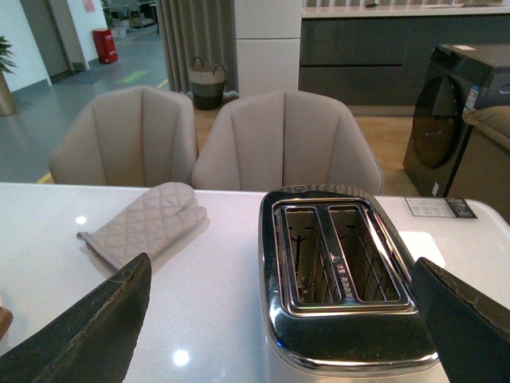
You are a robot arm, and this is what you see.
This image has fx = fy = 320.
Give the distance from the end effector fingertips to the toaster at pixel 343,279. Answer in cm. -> 21.9 cm.
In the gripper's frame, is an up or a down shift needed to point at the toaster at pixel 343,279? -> Down.
